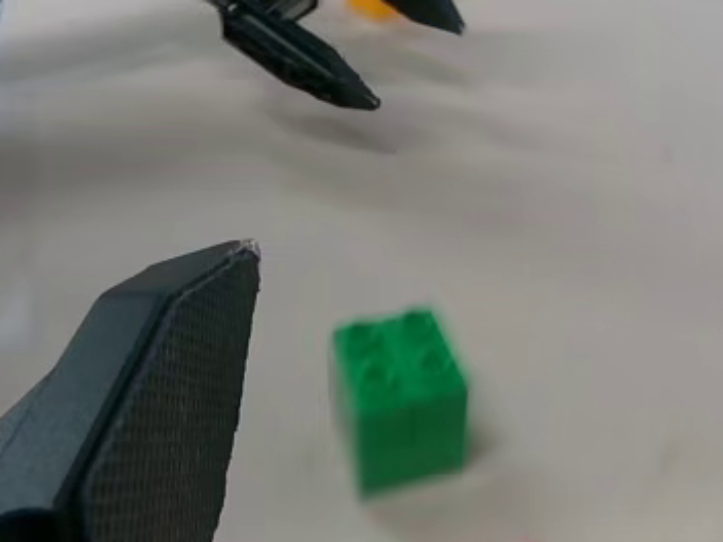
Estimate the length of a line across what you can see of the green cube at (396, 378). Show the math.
Real size ≈ 4.3 cm
Edge pixels: (380, 319), (424, 477)
Size in the image = √((424 - 380)² + (477 - 319)²) = 164 px
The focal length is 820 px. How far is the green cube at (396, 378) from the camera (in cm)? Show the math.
Distance from the camera = focal length · real size / size in the image = 820 · 4.3 / 164 = 21.5 cm
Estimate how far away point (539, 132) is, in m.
0.376
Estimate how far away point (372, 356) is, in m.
0.208
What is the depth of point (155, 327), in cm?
7.1
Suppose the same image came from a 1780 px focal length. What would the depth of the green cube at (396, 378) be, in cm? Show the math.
Distance from the camera = focal length · real size / size in the image = 1780 · 4.3 / 164 = 46.7 cm
